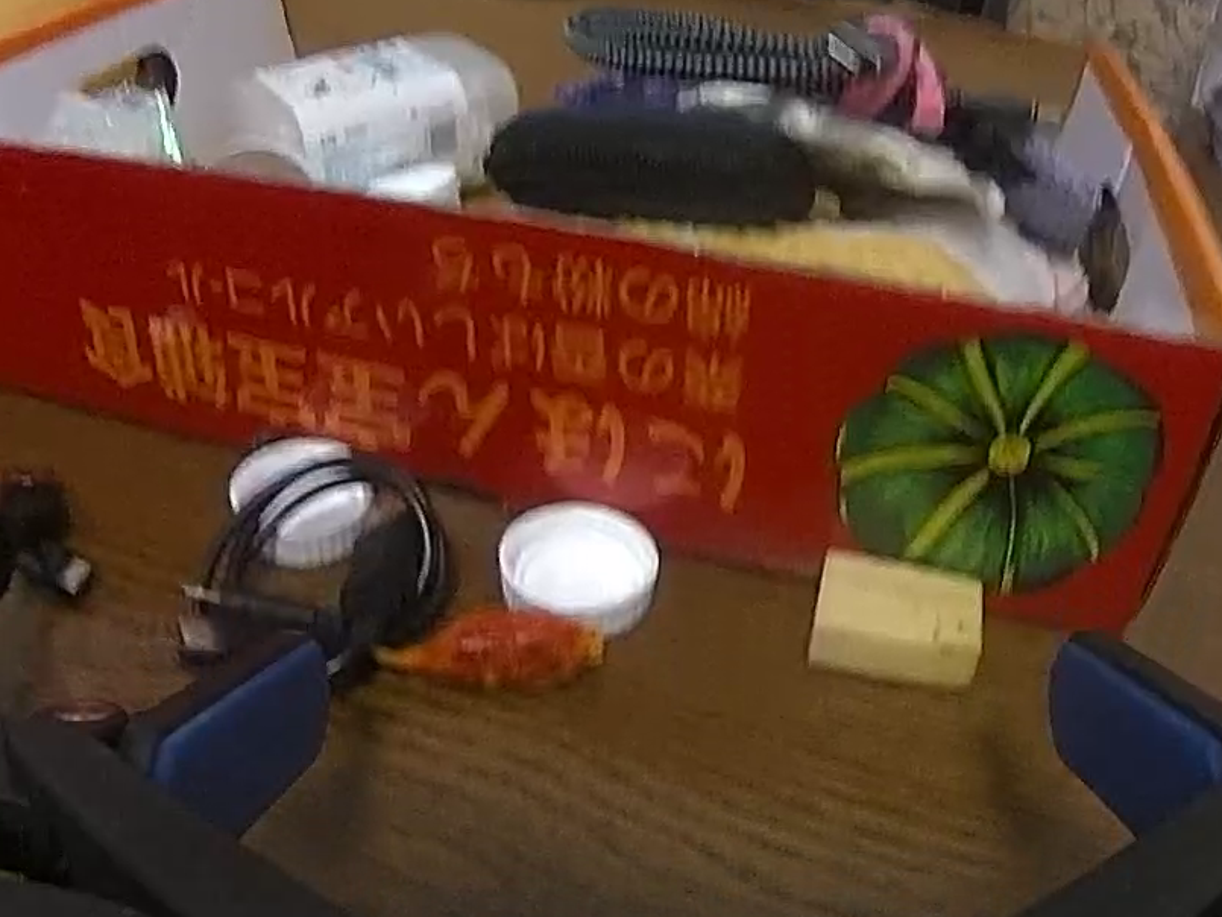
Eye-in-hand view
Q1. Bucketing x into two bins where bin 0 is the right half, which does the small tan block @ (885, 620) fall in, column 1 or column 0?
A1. Column 0.

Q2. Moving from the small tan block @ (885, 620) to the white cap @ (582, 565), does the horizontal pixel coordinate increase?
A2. No.

